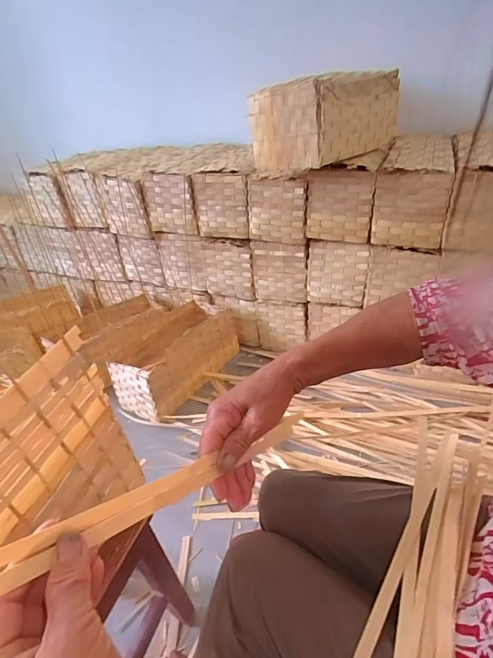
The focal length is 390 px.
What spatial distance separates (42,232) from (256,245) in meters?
0.919

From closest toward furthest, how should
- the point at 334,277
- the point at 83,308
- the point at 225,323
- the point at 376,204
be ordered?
the point at 376,204
the point at 334,277
the point at 225,323
the point at 83,308

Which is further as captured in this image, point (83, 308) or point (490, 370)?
point (83, 308)

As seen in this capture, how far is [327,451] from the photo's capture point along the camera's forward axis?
1.059m

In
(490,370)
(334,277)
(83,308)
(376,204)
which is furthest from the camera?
(83,308)

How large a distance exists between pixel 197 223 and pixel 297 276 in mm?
372

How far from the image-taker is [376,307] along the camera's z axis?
0.435 metres

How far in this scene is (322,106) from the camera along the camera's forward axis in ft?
2.812

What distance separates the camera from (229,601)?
434 mm

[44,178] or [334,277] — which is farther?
[44,178]

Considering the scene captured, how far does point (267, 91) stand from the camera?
0.913m

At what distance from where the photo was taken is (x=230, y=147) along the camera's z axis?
1397 mm

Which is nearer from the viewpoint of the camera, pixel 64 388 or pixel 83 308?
pixel 64 388

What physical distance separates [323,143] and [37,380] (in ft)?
2.647

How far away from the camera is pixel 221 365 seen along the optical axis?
1.377m

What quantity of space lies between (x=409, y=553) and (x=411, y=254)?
854mm

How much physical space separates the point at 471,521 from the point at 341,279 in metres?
0.863

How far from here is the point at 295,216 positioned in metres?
1.136

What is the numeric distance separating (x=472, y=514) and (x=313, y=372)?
0.785 feet

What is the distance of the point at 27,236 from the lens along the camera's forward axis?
1609mm

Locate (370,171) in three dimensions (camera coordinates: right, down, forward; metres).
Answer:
(0.327, -0.417, 1.029)

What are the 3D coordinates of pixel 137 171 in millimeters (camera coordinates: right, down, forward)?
(-377, -544, 1343)

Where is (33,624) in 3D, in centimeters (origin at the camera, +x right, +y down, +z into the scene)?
(-13.2, 18.2, 24.0)
